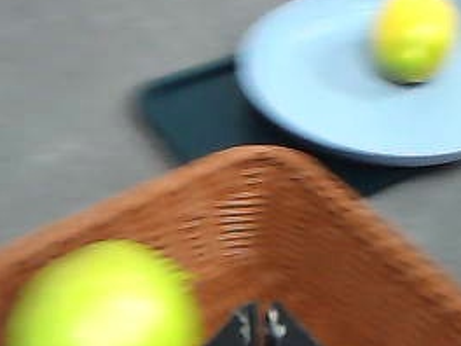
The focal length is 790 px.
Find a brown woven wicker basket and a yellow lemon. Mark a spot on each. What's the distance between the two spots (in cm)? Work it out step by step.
Brown woven wicker basket: pixel (257, 221), depth: about 43.0 cm
Yellow lemon: pixel (416, 25), depth: about 52.6 cm
Gap in the image plane: about 16.2 cm
Depth gap = 52.6 - 43.0 = 9.6 cm
Distance = sqrt(gap in the image plane^2 + depth gap^2) = sqrt(16.2^2 + 9.6^2) = 18.8 cm
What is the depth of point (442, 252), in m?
0.46
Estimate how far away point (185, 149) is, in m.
0.53
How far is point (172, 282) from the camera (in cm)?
35.5
